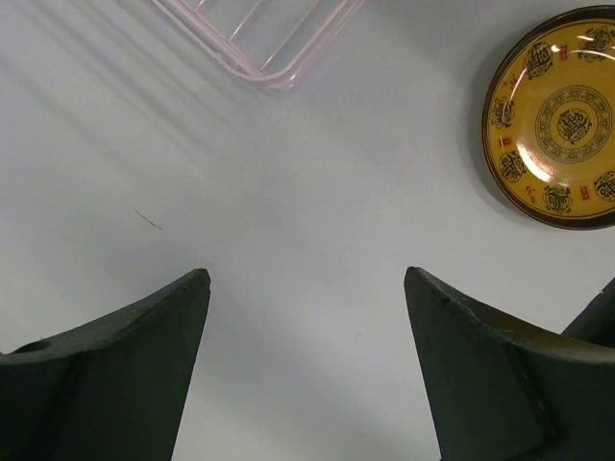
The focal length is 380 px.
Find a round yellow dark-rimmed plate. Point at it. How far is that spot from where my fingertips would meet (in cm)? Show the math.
Where the fingertips would meet: pixel (310, 266), depth ≈ 14.9 cm
Round yellow dark-rimmed plate: pixel (550, 105), depth ≈ 27.1 cm
Ahead = object depth - fingertip depth = 27.1 - 14.9 = 12.2 cm
Right of the fingertips ≈ 16.9 cm
Down from the fingertips ≈ -10.0 cm
Total distance = sqrt(ahead^2 + right^2 + down^2) = sqrt(12.2^2 + 16.9^2 + (-10.0)^2) = 23.1 cm
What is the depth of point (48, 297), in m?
0.299
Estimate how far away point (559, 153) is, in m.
0.275
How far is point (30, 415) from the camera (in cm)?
5.9
